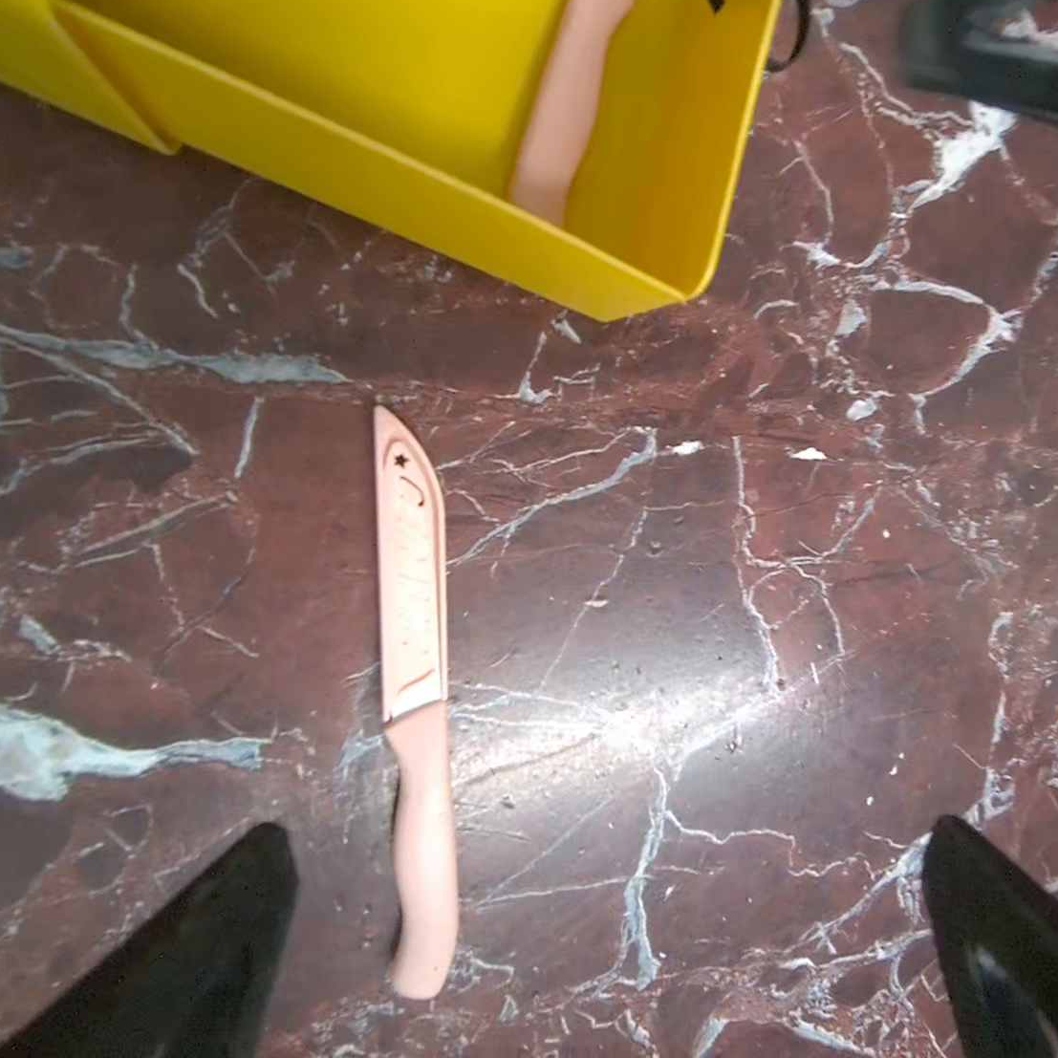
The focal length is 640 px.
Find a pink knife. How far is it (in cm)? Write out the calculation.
Position in the image: (413, 550)
Endpoints: (408, 430), (426, 998)
Apparent size = √((426 - 408)² + (998 - 430)²) = 568 px
Actual size ≈ 16.3 cm
Distance from the camera = focal length × actual size / apparent size = 640 × 16.3 / 568 = 18.4 cm
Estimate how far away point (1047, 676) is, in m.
0.29
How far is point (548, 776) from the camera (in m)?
0.22
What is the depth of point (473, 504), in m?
0.20
